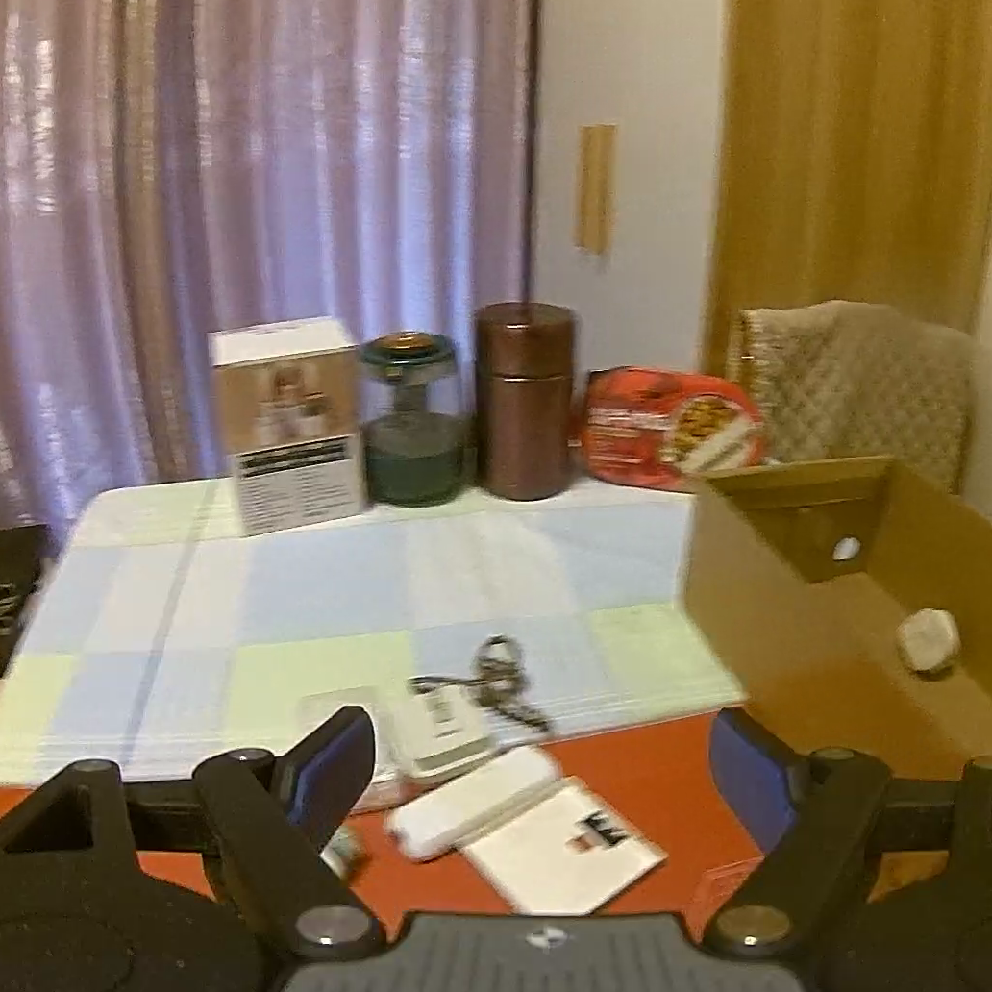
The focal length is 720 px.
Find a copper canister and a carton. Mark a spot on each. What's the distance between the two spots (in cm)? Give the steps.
Copper canister: pixel (523, 339), depth ≈ 68.0 cm
Carton: pixel (859, 560), depth ≈ 64.8 cm
Difference across the image ≈ 38.8 cm
Depth difference = 68.0 - 64.8 = 3.2 cm
Straight-line distance = √(difference across the image² + depth difference²) = √(38.8² + 3.2²) = 38.9 cm
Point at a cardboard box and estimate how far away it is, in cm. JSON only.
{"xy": [287, 400], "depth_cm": 62.4}
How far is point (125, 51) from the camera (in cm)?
100.5
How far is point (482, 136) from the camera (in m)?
1.36
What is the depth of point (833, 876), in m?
0.07
